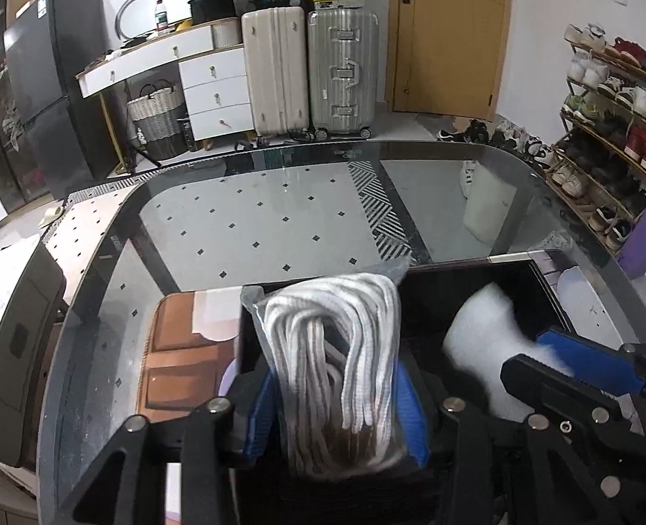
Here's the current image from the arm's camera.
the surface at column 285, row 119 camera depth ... 1.387 m.
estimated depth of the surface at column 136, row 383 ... 0.176 m.
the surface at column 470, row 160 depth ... 0.446 m.
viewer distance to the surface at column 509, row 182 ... 0.374 m.
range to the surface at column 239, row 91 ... 1.258 m.
